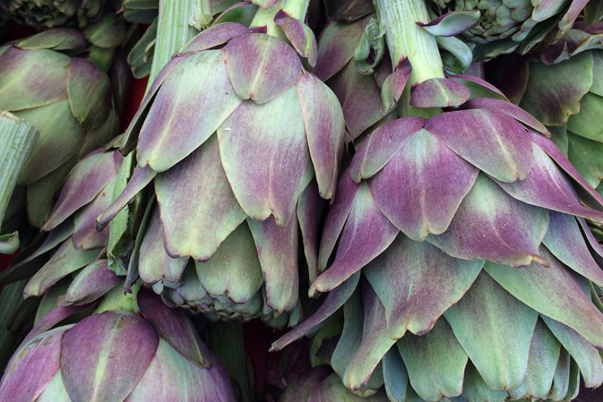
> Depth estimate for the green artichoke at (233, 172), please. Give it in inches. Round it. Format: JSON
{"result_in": 14}
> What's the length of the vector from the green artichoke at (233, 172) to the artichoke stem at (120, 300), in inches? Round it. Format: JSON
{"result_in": 3}
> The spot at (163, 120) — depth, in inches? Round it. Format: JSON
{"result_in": 15}
